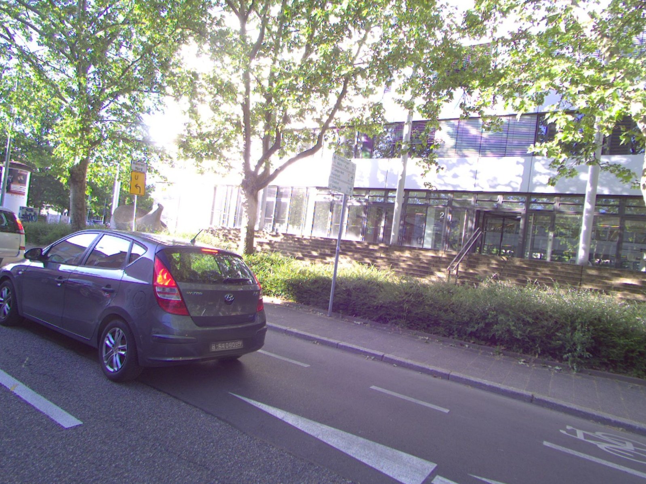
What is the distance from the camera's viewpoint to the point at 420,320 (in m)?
8.39

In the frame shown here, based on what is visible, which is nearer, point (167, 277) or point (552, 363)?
point (167, 277)

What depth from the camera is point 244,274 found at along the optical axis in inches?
197

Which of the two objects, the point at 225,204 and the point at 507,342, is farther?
the point at 225,204

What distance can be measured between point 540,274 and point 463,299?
664 centimetres

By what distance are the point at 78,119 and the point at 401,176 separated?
13.3 m

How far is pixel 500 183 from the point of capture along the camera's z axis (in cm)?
1965

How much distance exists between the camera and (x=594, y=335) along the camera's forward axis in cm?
662

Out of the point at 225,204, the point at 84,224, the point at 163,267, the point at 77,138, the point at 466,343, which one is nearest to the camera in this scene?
the point at 163,267

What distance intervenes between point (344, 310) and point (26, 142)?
45.3 meters

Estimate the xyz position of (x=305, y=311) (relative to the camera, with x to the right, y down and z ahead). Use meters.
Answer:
(-0.41, 1.62, 9.60)

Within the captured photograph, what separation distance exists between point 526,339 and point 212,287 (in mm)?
5841

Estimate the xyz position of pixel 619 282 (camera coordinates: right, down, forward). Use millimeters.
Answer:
(9754, 1271, 12826)

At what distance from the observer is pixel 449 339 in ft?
25.9

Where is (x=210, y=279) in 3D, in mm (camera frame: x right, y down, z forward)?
(-1200, 394, 4299)

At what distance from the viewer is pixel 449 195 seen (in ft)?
69.5

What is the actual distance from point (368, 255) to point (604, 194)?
34.9 ft

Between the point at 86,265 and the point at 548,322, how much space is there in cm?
736

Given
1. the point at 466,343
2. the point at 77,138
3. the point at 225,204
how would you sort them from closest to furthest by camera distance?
the point at 466,343
the point at 77,138
the point at 225,204

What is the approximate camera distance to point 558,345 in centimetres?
686

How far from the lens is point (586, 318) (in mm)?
6669

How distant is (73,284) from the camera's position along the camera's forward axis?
4.50 metres

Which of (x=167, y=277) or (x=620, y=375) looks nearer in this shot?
(x=167, y=277)
